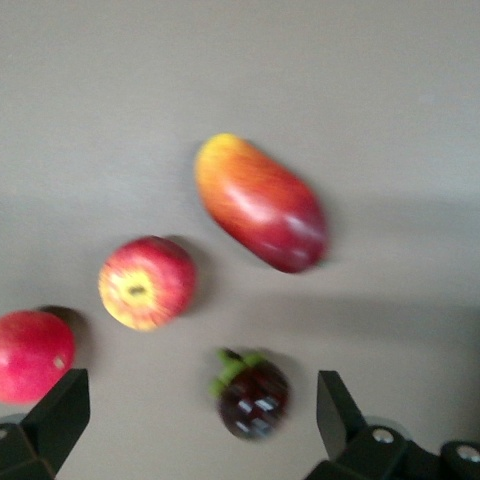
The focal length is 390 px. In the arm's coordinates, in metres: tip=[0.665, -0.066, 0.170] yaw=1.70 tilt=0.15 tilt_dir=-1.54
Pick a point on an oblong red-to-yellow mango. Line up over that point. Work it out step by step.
Oblong red-to-yellow mango: at (259, 203)
Going straight down, the gripper lands at: (245, 302)
Gap right in the image ≈ 0.017 m
Gap up in the image ≈ 0.082 m
Image right, in the arm's axes = (cos(yaw), sin(yaw)) = (cos(1.70), sin(1.70)) = (-0.129, 0.992)
Image up, in the arm's axes = (-sin(yaw), cos(yaw)) = (-0.992, -0.129)
Move = gap right × image right + gap up × image up = 0.017 × (-0.129, 0.992) + 0.082 × (-0.992, -0.129) = (-0.084, 0.006) m
New position = tip + move = (0.665, -0.066) + (-0.084, 0.006) = (0.581, -0.060) m
Distance to move = √((-0.084)² + 0.006²) = 0.084 m
Lined up before moving (within 0.02 m)? 0.084 ≥ 0.02, so no
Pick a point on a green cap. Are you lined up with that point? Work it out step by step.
Green cap: at (230, 372)
Going straight down, the gripper lands at: (245, 302)
Gap right in the image ≈ -0.010 m
Gap up in the image ≈ -0.050 m
Image right, in the arm's axes = (cos(yaw), sin(yaw)) = (cos(1.70), sin(1.70)) = (-0.129, 0.992)
Image up, in the arm's axes = (-sin(yaw), cos(yaw)) = (-0.992, -0.129)
Move = gap right × image right + gap up × image up = -0.010 × (-0.129, 0.992) + (-0.050) × (-0.992, -0.129) = (0.051, -0.003) m
New position = tip + move = (0.665, -0.066) + (0.051, -0.003) = (0.716, -0.069) m
Distance to move = √(0.051² + (-0.003)²) = 0.051 m
Lined up (within 0.02 m)? 0.051 ≥ 0.02, so no
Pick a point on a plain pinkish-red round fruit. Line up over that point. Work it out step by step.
Plain pinkish-red round fruit: at (23, 356)
Going straight down, the gripper lands at: (245, 302)
Gap right in the image ≈ -0.170 m
Gap up in the image ≈ -0.032 m
Image right, in the arm's axes = (cos(yaw), sin(yaw)) = (cos(1.70), sin(1.70)) = (-0.129, 0.992)
Image up, in the arm's axes = (-sin(yaw), cos(yaw)) = (-0.992, -0.129)
Move = gap right × image right + gap up × image up = -0.170 × (-0.129, 0.992) + (-0.032) × (-0.992, -0.129) = (0.054, -0.165) m
New position = tip + move = (0.665, -0.066) + (0.054, -0.165) = (0.719, -0.231) m
Distance to move = √(0.054² + (-0.165)²) = 0.174 m
Lined up before moving (within 0.02 m)? 0.174 ≥ 0.02, so no
